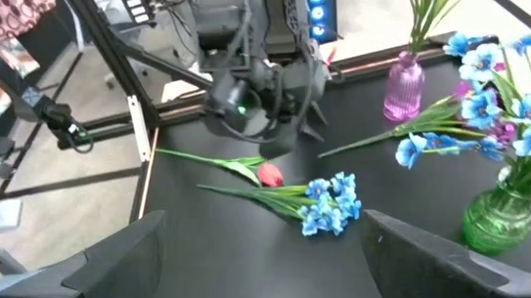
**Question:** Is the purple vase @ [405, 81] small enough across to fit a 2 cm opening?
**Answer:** No

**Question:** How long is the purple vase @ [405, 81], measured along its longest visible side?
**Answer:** Around 12.7 cm

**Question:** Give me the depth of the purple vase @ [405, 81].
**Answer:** Around 55.6 cm

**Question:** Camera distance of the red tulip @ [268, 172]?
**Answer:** Around 58.9 cm

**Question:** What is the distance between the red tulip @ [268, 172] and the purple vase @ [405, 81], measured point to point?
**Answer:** Around 29.0 cm

